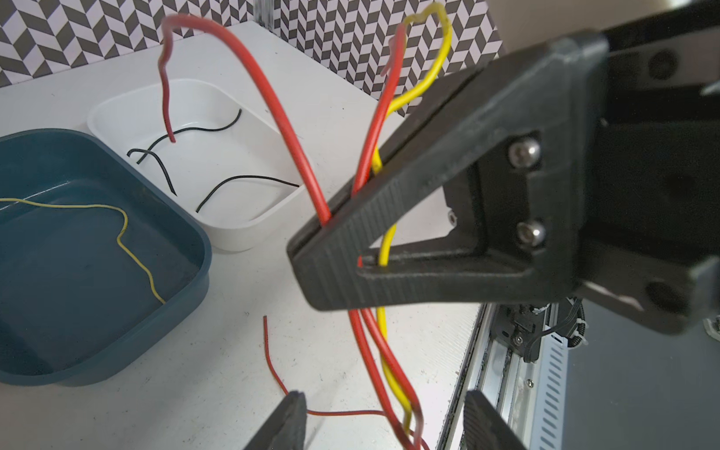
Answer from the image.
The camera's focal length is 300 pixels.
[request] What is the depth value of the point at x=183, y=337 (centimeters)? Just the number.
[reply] 32.4
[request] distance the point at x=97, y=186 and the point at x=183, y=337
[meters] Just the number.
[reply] 0.225
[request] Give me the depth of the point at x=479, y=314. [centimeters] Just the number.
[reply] 43.1
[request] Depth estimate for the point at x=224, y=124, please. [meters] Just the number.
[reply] 0.522
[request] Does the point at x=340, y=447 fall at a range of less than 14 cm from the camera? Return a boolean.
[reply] False
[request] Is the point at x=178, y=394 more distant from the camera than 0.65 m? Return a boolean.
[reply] False
